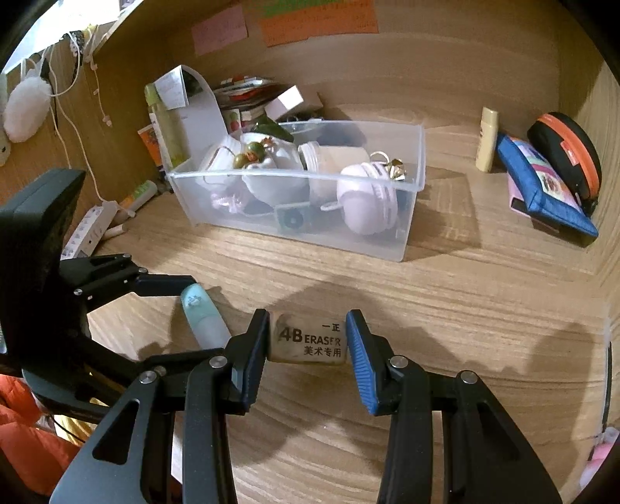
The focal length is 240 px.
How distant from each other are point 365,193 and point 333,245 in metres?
0.066

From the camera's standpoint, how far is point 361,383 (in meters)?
0.080

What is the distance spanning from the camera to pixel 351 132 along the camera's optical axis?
0.879 ft

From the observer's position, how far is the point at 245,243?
0.237m

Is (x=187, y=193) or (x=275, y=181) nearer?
(x=275, y=181)

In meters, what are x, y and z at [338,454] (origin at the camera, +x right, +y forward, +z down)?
(0.018, 0.097, 0.106)

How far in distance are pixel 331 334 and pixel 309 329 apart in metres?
0.012

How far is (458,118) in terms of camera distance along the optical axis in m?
0.277

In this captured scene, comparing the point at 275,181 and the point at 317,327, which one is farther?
the point at 275,181

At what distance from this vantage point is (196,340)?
16.3 cm

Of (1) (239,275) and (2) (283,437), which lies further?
(1) (239,275)

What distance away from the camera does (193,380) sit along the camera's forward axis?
6.5 centimetres

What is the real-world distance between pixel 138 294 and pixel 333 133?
28.2cm

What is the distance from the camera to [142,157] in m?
0.397

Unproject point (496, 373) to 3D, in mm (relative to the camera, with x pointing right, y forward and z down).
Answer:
(123, 105, 75)

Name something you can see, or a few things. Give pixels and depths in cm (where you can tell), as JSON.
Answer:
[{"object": "wooden worktop", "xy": [484, 310], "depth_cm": 14.0}, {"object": "clear plastic bin", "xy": [410, 186]}]

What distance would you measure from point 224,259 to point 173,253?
0.255 ft

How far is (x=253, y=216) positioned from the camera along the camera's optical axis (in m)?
0.226
